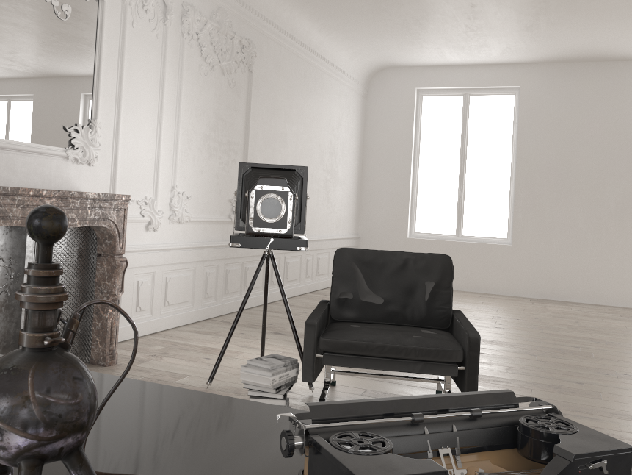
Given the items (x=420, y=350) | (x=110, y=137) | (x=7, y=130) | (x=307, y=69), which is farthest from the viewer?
(x=307, y=69)

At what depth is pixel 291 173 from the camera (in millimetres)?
4673

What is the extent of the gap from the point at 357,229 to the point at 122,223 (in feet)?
23.8

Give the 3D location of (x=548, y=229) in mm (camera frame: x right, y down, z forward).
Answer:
(3750, -130, 10540)

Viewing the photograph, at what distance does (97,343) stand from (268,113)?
4.02 meters

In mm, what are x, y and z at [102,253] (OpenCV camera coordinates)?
(-1549, 113, 4695)

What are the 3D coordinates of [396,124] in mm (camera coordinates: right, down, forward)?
(1427, -1993, 11395)

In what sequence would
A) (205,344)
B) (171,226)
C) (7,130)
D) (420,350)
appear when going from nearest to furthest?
1. (420,350)
2. (7,130)
3. (205,344)
4. (171,226)

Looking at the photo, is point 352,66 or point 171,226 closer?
point 171,226

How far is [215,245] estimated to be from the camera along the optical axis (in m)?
6.83

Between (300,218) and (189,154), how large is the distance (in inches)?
81.1

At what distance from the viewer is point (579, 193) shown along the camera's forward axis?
10359mm

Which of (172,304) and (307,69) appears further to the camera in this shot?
(307,69)

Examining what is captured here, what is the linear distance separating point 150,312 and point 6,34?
2.72m

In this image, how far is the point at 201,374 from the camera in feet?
15.3

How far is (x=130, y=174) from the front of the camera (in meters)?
5.47

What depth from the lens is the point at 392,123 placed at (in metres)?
11.4

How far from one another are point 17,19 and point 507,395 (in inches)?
172

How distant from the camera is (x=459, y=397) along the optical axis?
81cm

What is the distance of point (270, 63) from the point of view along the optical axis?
7.84 metres

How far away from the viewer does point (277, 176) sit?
14.9 ft

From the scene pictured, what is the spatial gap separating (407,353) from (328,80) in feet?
22.5

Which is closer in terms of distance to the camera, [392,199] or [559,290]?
[559,290]
